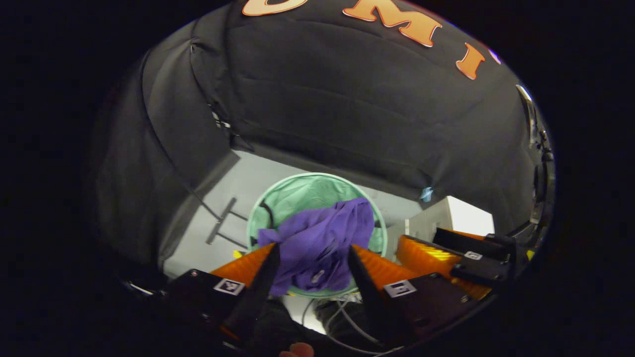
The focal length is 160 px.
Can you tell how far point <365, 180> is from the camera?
About 83.8 centimetres.
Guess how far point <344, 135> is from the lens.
About 67.4 centimetres.
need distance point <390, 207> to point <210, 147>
About 101.8 centimetres.
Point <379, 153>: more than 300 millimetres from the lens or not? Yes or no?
Yes.
